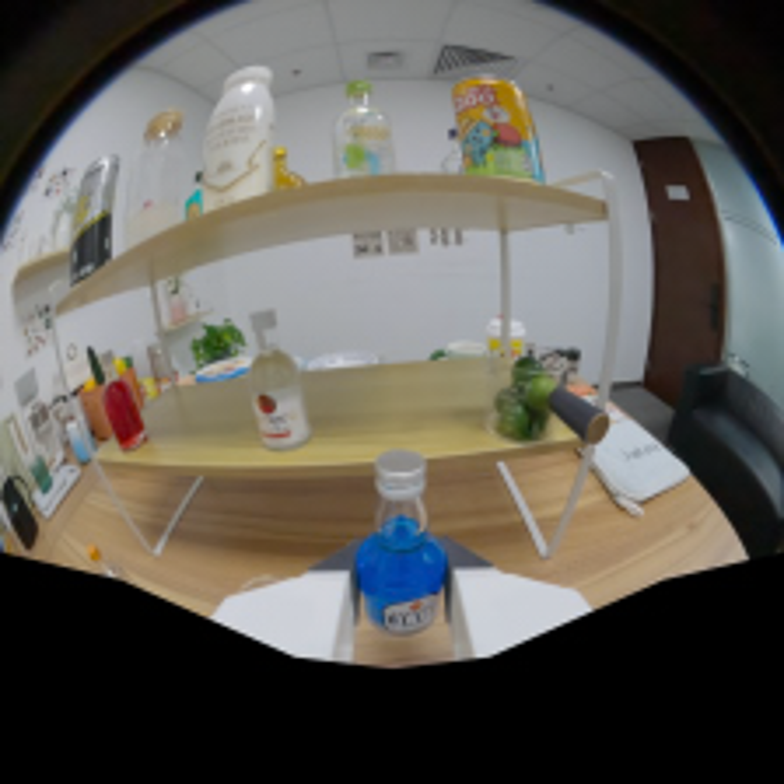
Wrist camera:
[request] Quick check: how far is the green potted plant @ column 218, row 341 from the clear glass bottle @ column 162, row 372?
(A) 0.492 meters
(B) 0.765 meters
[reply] B
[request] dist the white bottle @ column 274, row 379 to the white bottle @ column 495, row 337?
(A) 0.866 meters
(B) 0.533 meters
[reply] B
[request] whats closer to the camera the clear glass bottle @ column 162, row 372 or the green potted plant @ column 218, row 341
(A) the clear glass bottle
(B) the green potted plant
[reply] A
